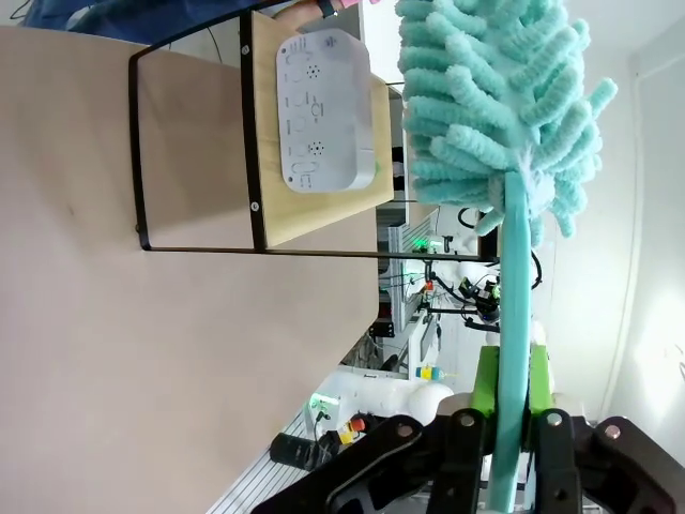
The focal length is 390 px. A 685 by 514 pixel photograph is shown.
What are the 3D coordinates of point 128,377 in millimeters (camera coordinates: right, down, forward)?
(-280, 127, 423)

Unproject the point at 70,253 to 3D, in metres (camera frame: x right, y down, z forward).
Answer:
(-0.288, -0.024, 0.324)

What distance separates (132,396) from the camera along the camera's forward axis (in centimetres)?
42.5

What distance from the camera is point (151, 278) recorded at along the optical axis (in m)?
0.485

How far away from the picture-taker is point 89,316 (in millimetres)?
356

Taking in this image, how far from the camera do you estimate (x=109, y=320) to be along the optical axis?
15.41 inches

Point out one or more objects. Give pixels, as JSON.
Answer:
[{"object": "shelf", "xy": [193, 139]}, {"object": "duster", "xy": [488, 96]}, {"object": "white box", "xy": [323, 112]}]

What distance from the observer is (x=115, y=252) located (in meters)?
0.404

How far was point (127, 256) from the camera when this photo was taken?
0.429m

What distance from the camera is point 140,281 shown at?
1.503ft

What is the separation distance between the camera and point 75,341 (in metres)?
0.330
